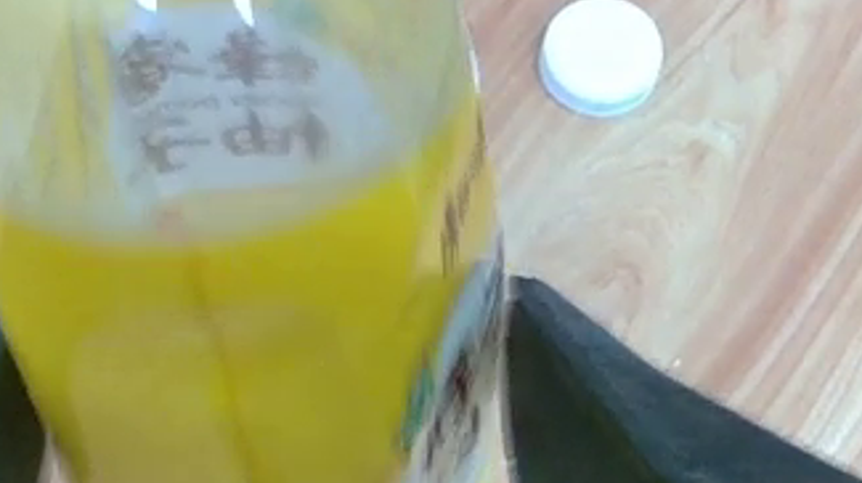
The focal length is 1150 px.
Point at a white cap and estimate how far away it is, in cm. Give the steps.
Pixel: (600, 51)
Opposite edges: (539, 57), (664, 57)
Size in the image = 664 − 539 = 125 px
Actual size ≈ 4.1 cm
Distance = focal length × actual size / size in the image = 1150 × 4.1 / 125 = 37.7 cm
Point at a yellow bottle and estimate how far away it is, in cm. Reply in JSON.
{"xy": [237, 317], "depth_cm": 9.0}
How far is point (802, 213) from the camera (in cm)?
36.8
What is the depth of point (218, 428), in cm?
10.0
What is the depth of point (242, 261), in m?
0.085
